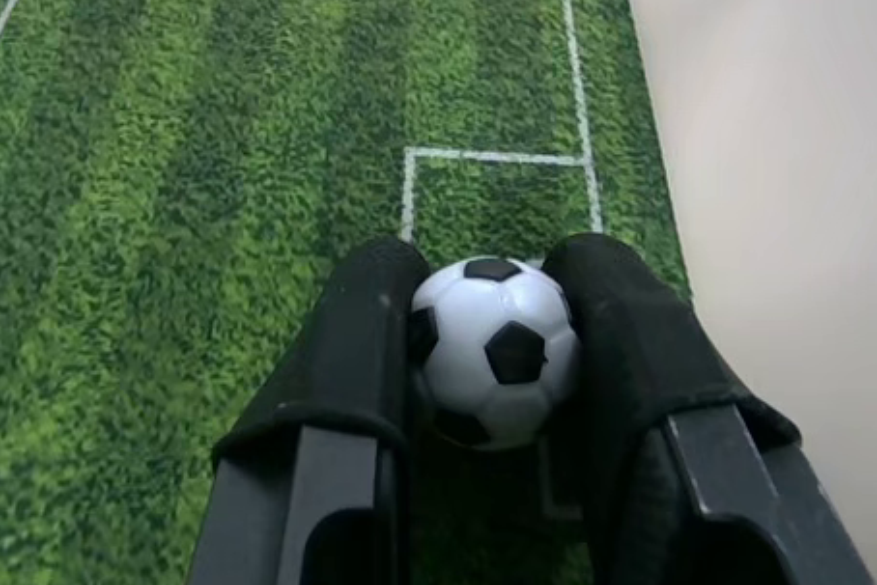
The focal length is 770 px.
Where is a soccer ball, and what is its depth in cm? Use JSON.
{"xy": [491, 348], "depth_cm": 7.7}
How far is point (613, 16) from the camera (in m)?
0.14
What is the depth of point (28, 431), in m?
0.10
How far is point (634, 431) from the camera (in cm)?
6.3
